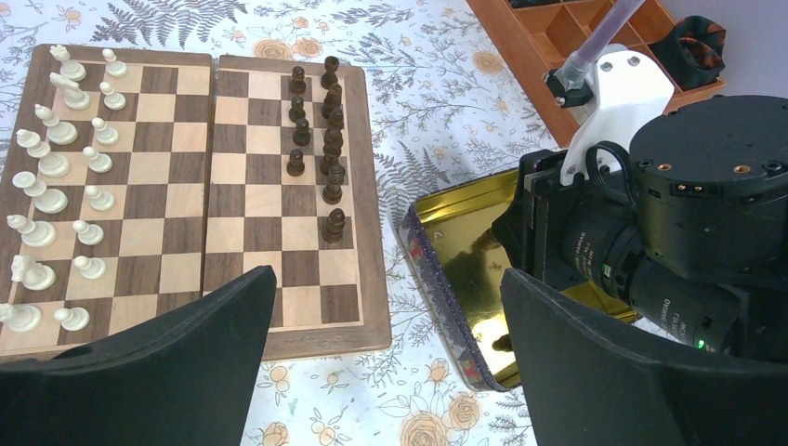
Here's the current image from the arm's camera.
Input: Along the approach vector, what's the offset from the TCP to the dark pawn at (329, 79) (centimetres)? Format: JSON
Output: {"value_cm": 28.3}
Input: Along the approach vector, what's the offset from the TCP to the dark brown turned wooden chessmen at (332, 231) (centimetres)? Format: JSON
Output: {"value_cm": 12.7}
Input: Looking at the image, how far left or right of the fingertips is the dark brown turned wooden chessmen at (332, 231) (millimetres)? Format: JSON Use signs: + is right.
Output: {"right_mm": -50}
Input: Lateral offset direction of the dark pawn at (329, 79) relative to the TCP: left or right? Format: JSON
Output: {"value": "left"}
